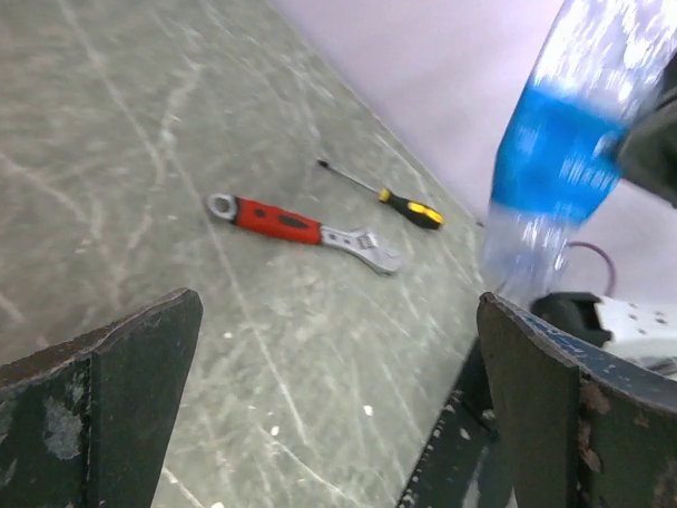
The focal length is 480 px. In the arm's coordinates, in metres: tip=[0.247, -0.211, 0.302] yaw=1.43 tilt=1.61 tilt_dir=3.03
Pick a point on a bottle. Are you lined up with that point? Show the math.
Bottle: pixel (591, 89)
Spot straight below the gripper: (128, 501)
Gap right in the picture ≈ 0.097 m
Gap up in the picture ≈ 0.121 m
Picture right, in the arm's axes = (cos(yaw), sin(yaw)) = (cos(1.43), sin(1.43)) = (0.140, 0.990)
Picture up, in the arm's axes = (-sin(yaw), cos(yaw)) = (-0.990, 0.140)
Move = gap right * picture right + gap up * picture up = 0.097 * (0.140, 0.990) + 0.121 * (-0.990, 0.140) = (-0.106, 0.113) m
Target = tip + move = (0.247, -0.211) + (-0.106, 0.113) = (0.141, -0.098) m
Length of the move = sqrt((-0.106)^2 + 0.113^2) = 0.155 m
Lined up (within 0.02 m)? 0.155 >= 0.02, so no
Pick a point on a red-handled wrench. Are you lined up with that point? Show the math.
Red-handled wrench: pixel (254, 215)
Spot straight below the gripper: (128, 501)
Gap right in the picture ≈ 0.038 m
Gap up in the picture ≈ 0.282 m
Picture right, in the arm's axes = (cos(yaw), sin(yaw)) = (cos(1.43), sin(1.43)) = (0.140, 0.990)
Picture up, in the arm's axes = (-sin(yaw), cos(yaw)) = (-0.990, 0.140)
Move = gap right * picture right + gap up * picture up = 0.038 * (0.140, 0.990) + 0.282 * (-0.990, 0.140) = (-0.274, 0.077) m
Target = tip + move = (0.247, -0.211) + (-0.274, 0.077) = (-0.027, -0.134) m
Length of the move = sqrt((-0.274)^2 + 0.077^2) = 0.285 m
Lined up (within 0.02 m)? 0.285 >= 0.02, so no
